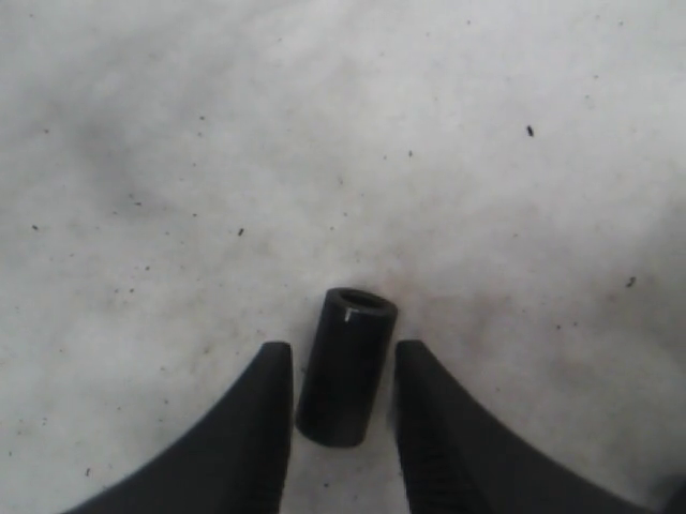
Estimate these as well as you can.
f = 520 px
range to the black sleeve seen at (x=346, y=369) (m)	0.12
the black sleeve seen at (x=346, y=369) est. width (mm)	18
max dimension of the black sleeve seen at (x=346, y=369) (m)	0.04
